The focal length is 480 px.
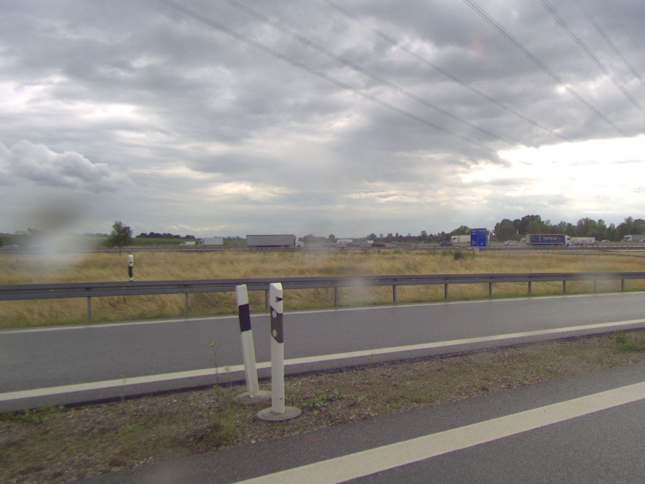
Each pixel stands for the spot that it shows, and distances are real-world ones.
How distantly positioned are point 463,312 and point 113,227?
81.3m

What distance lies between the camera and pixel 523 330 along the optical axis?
7882 mm

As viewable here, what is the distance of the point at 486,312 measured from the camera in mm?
10274

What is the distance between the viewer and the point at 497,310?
1077 cm

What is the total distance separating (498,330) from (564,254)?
70.0m

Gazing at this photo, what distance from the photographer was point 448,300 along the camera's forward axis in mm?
13506

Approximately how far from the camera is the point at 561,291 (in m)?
16.0

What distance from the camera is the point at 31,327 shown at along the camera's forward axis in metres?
9.32

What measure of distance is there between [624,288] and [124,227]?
7909cm

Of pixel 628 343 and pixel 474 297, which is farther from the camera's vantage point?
pixel 474 297

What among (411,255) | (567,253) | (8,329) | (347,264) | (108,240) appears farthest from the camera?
(108,240)

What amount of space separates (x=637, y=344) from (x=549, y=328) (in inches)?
61.2

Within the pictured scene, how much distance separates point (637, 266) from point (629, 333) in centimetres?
1507

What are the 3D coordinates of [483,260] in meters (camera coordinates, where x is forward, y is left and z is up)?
(41.65, -14.59, -1.65)

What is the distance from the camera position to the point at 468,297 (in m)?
14.1

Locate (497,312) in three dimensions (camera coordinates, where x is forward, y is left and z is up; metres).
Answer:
(10.76, -4.10, -1.58)

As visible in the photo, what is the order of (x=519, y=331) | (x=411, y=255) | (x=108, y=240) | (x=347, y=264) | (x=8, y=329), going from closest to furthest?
(x=519, y=331), (x=8, y=329), (x=347, y=264), (x=411, y=255), (x=108, y=240)

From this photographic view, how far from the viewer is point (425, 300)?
13.2m

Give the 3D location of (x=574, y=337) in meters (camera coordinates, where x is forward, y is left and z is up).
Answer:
(7.52, -4.18, -1.52)

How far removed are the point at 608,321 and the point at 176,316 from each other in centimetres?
884

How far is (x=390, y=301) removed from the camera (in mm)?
12835

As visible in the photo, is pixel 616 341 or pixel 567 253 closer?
pixel 616 341

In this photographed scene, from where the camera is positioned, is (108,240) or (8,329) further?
(108,240)
